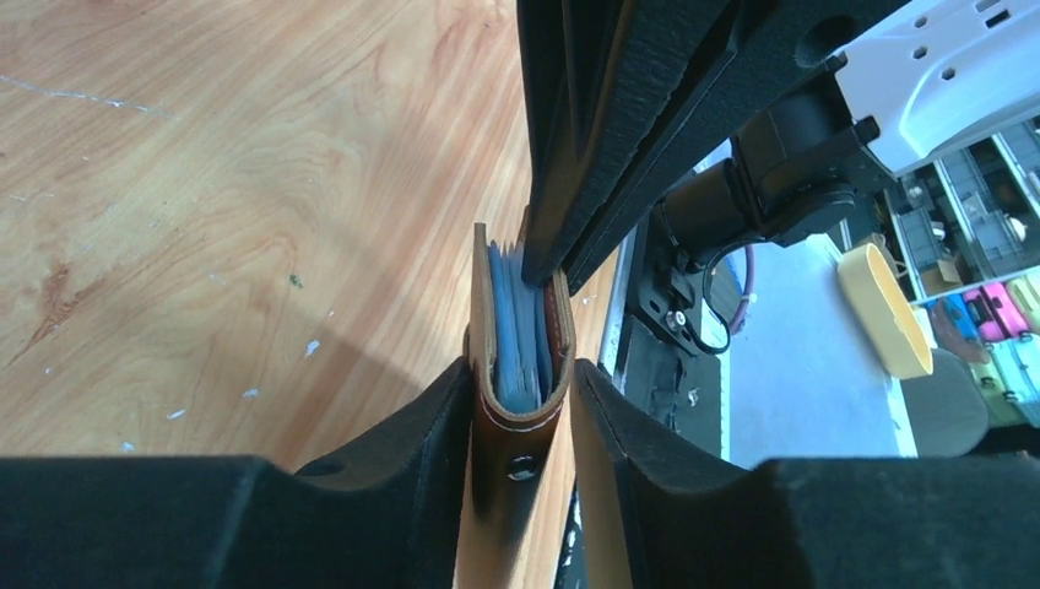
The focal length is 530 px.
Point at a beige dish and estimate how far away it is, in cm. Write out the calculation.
Location: (872, 288)
Opposite edges: (850, 250), (917, 376)
Apparent size = sqrt((917 - 850)^2 + (376 - 250)^2) = 143 px
Real size: about 18.9 cm
Distance from the camera = focal length * real size / apparent size = 530 * 18.9 / 143 = 70.0 cm
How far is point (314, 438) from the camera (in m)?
0.180
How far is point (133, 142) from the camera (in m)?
0.173
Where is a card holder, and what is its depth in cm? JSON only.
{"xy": [510, 438], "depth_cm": 10.7}
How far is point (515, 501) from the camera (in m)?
0.122
